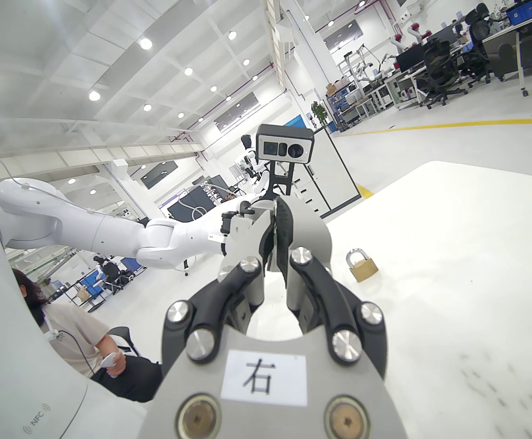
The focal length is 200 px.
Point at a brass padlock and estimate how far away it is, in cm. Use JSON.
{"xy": [363, 269], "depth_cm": 36.0}
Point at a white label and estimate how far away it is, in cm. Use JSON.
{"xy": [254, 377], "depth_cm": 5.2}
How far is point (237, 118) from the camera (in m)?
5.958
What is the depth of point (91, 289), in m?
4.550
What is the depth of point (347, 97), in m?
5.158
